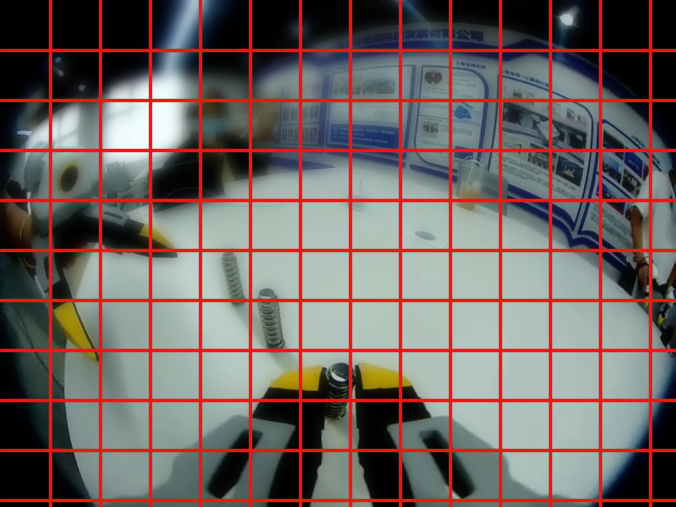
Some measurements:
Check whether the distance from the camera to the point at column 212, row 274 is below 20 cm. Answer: no
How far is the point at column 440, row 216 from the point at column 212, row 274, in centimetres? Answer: 53.3
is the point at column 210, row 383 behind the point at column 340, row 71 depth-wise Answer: no
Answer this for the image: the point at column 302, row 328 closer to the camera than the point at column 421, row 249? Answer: yes
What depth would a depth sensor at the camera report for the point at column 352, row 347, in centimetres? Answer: 18.1
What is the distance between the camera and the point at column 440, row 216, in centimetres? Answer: 53.8
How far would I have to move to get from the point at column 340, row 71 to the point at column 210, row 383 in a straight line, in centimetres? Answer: 314.6
